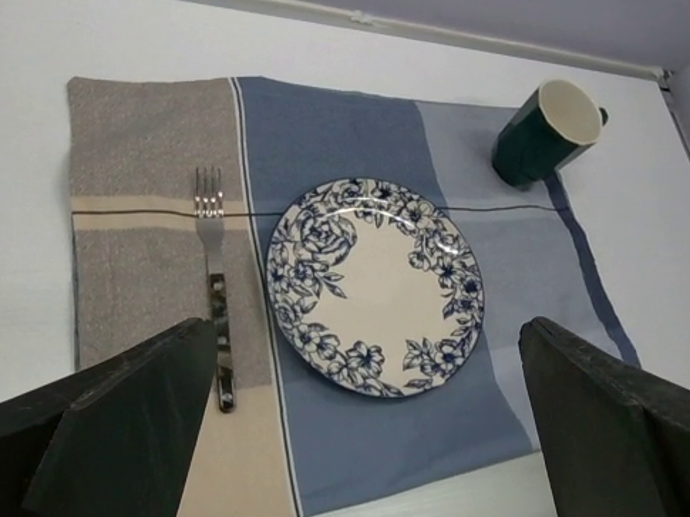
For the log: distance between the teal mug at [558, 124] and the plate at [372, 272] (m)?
0.240 m

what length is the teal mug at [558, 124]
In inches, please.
4.9 in

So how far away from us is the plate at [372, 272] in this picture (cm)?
52.6 cm

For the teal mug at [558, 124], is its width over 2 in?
yes

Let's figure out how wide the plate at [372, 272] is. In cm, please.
21.3 cm

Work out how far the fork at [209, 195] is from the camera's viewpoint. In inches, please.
19.4 in

